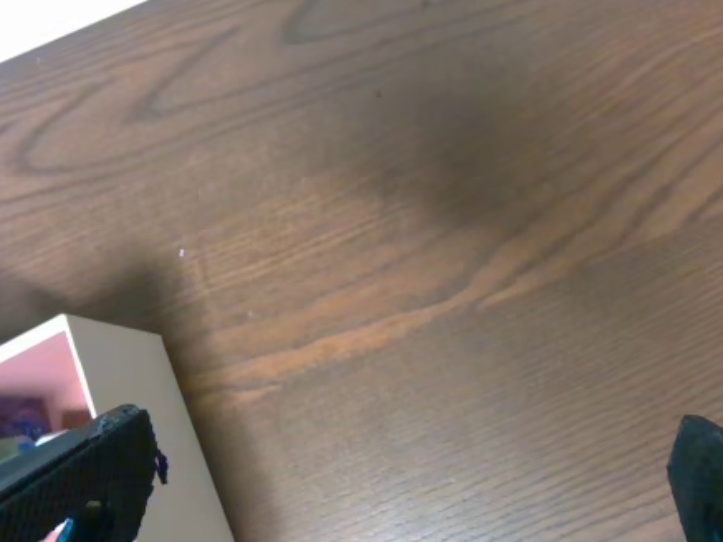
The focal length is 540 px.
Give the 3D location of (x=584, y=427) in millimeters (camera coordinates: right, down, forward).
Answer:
(134, 94, 313)

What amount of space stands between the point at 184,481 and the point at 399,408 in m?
0.133

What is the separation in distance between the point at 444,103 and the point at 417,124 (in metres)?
0.025

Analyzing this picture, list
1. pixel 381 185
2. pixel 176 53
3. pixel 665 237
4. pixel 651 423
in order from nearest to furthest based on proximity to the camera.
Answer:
1. pixel 651 423
2. pixel 665 237
3. pixel 381 185
4. pixel 176 53

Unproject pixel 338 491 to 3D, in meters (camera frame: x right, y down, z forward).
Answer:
(-0.013, 0.136, 0.335)

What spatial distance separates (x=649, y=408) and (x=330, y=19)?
0.364 m

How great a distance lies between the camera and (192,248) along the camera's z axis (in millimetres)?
398

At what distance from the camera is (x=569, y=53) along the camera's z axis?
0.374m

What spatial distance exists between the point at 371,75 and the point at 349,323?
0.189 metres

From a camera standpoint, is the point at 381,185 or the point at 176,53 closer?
the point at 381,185

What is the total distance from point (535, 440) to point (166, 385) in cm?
23.6

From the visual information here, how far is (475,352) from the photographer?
0.337 meters

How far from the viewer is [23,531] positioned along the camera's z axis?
2.78 inches

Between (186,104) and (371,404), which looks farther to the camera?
(186,104)

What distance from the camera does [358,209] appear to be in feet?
1.242

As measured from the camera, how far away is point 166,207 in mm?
411

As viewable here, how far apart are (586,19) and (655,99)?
0.082 meters

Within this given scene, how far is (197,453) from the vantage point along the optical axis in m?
0.352

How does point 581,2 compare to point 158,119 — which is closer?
point 581,2

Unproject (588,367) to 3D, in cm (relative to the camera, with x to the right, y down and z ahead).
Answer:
(14.0, 6.0, 32.1)

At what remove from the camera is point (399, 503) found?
1.069 ft

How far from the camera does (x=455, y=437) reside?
0.328m

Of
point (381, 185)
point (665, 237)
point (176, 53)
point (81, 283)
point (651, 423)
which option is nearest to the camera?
point (651, 423)
